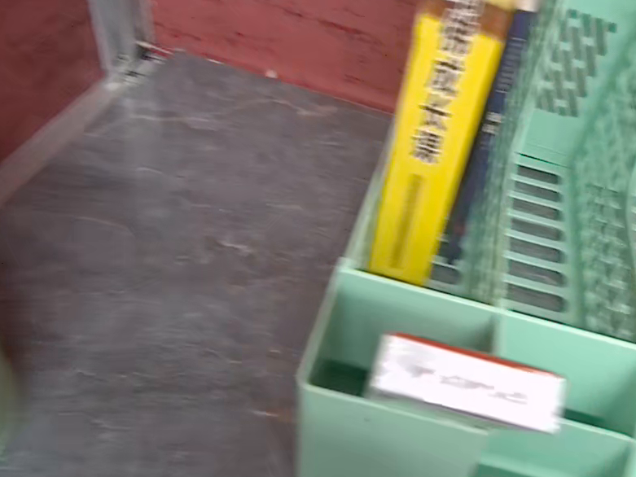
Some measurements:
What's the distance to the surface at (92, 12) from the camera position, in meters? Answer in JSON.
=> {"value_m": 0.558}
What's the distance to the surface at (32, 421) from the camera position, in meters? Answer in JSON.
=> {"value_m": 0.317}
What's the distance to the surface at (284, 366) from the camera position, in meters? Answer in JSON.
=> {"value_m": 0.337}
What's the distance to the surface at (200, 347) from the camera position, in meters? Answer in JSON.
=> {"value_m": 0.346}
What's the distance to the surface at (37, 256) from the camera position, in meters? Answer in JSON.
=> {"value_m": 0.387}
